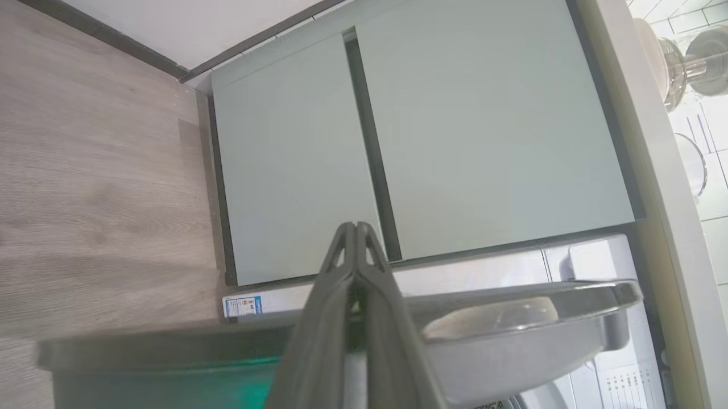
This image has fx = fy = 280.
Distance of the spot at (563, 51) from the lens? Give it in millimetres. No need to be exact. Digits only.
430
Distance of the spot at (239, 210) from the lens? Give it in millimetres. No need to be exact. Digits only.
654
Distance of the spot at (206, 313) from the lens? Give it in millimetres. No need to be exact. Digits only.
676
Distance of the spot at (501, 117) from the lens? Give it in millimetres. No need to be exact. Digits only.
463
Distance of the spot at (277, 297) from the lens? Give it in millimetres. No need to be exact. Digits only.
600
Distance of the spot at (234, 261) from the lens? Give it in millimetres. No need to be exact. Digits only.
656
